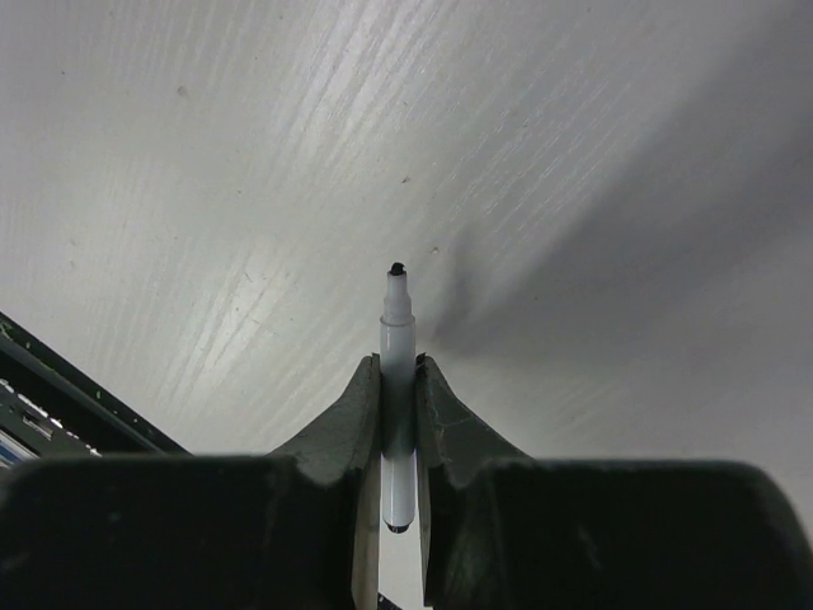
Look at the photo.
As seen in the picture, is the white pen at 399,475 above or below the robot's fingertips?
below
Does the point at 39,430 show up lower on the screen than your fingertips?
yes
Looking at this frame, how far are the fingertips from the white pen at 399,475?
approx 3 centimeters
